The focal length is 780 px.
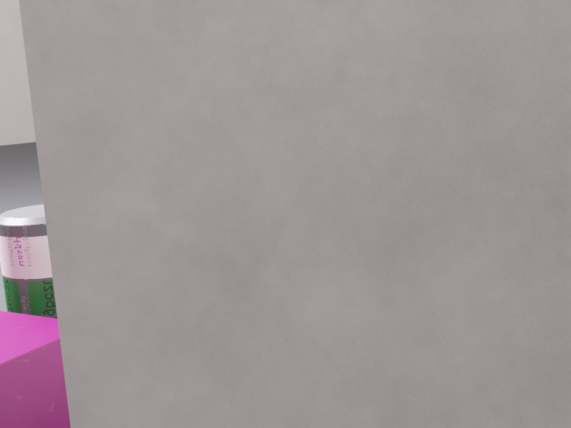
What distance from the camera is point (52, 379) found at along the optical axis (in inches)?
16.65

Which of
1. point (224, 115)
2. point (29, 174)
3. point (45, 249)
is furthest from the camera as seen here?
point (29, 174)

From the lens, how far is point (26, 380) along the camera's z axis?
40.8cm

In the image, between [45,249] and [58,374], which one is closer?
[58,374]

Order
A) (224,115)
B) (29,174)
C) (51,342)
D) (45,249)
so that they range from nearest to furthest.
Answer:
1. (224,115)
2. (51,342)
3. (45,249)
4. (29,174)

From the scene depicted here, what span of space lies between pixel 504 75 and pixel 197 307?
0.459 ft

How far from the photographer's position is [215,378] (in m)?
0.30

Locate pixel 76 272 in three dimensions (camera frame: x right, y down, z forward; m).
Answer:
(-0.084, 0.024, 0.317)

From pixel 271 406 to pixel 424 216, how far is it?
0.10 meters

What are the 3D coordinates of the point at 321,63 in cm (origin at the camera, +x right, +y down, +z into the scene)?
(1.2, -5.0, 26.1)

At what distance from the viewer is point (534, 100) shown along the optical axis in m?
0.24

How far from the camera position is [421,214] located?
25.7cm

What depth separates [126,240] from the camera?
30.5 centimetres

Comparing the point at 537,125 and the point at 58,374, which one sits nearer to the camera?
the point at 537,125

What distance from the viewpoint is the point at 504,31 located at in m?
0.24

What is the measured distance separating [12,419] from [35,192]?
122.5cm

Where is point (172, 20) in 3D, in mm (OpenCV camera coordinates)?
(-40, -69, 279)

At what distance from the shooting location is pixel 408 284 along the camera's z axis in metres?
0.26

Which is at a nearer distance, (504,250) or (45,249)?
(504,250)

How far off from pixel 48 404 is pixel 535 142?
300mm

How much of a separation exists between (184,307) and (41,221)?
0.788 ft

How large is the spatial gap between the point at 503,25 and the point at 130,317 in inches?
6.97

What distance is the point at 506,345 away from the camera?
0.25 m
